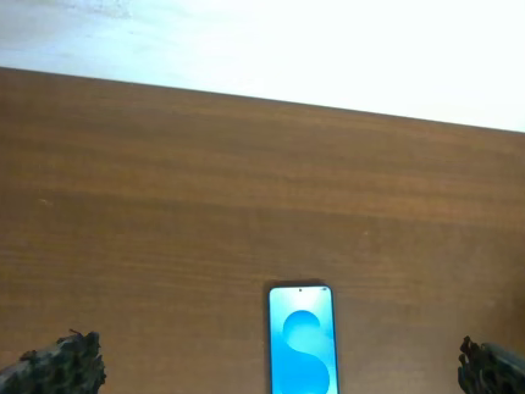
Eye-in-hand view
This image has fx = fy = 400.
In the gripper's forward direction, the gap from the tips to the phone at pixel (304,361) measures 10 in.
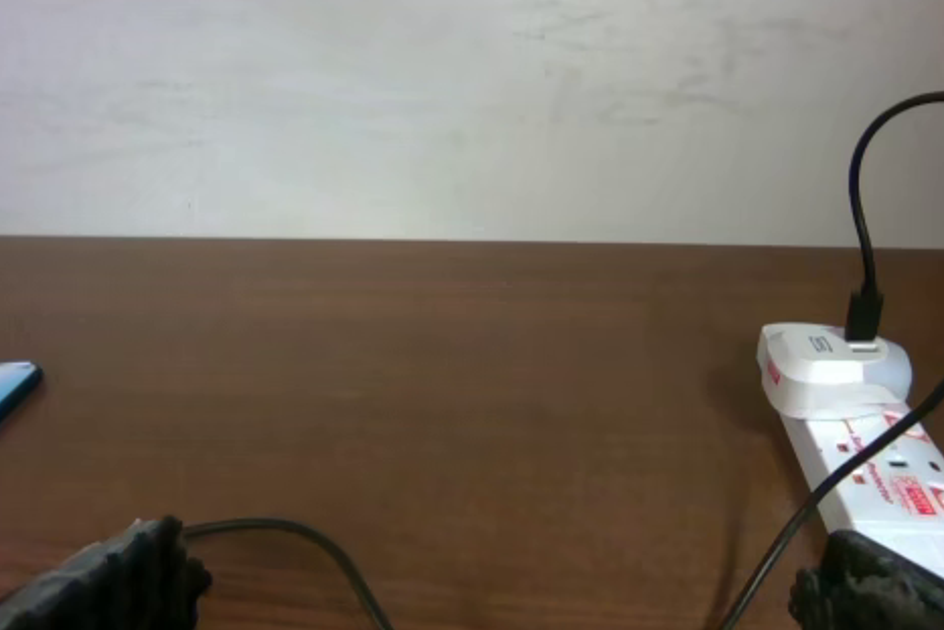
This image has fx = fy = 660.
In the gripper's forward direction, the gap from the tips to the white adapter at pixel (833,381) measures 9 in.
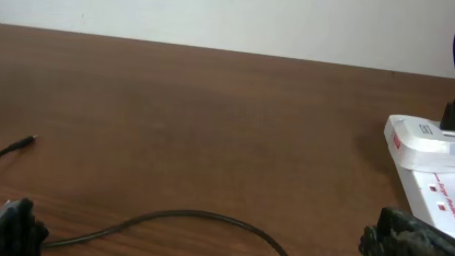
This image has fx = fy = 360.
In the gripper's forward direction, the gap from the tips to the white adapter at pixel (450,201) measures 6 in.
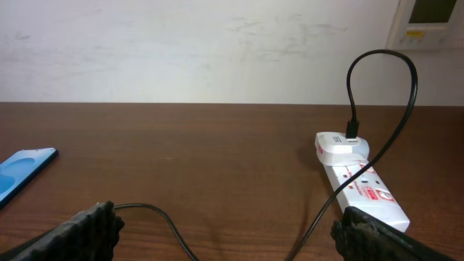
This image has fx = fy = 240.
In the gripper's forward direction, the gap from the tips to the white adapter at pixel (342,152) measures 9 in.
